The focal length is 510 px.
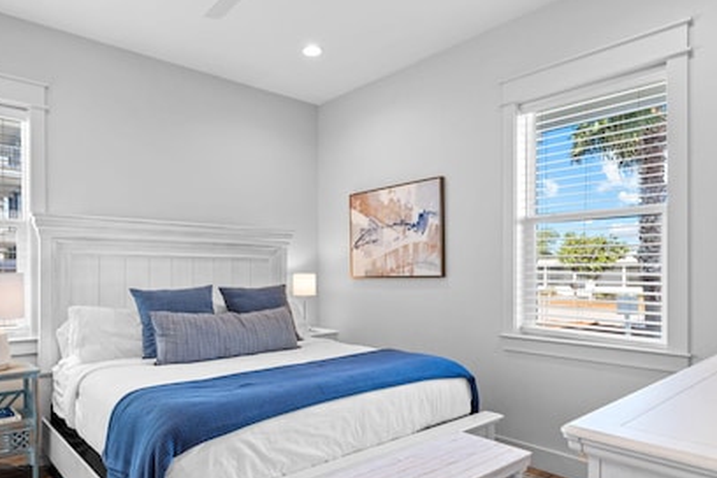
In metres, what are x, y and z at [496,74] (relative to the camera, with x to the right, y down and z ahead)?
(0.90, -1.08, 3.57)

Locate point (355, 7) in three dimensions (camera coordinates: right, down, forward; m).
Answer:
(-0.03, -1.42, 3.31)

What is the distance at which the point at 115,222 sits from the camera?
11.4ft

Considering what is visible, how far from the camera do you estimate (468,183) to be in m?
3.70

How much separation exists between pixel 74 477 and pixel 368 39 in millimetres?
3285

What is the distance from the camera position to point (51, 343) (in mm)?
3140

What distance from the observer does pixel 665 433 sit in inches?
35.9

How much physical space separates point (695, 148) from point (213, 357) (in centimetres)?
281

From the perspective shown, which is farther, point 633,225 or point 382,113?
point 382,113

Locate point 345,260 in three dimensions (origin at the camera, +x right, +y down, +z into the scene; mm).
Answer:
(-133, 212, 4653)

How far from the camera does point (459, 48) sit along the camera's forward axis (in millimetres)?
3815

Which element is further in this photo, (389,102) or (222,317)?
(389,102)

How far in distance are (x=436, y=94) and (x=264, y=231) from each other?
1750 mm

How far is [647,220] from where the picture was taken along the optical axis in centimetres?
293

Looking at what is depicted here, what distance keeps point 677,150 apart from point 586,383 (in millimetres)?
1359

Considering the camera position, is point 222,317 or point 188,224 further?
point 188,224

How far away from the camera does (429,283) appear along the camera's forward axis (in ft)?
12.9

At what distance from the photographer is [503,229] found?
346 cm

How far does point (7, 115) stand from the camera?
10.6ft

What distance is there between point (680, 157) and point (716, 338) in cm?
93

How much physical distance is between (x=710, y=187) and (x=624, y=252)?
52 cm

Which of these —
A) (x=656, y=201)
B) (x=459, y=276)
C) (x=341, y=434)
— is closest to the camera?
(x=341, y=434)

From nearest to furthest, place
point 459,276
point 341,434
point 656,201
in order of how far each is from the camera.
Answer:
point 341,434 < point 656,201 < point 459,276
